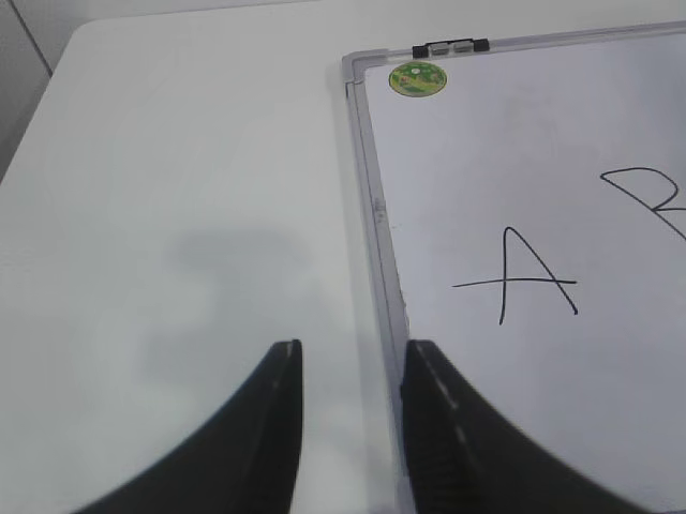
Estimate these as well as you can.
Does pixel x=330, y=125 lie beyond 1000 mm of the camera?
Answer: No.
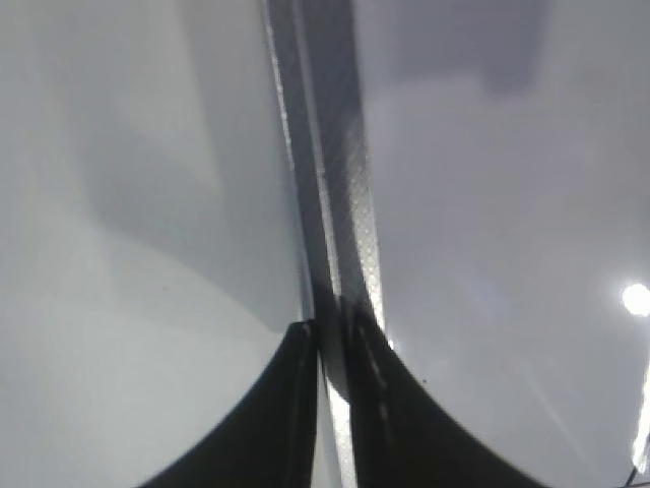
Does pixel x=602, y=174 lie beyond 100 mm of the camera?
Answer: Yes.
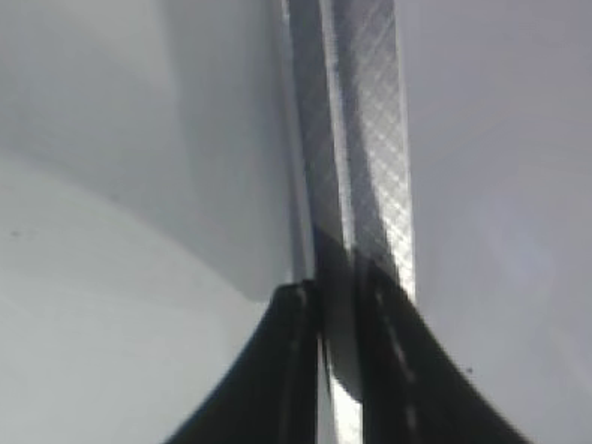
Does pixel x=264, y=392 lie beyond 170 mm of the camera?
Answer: No.
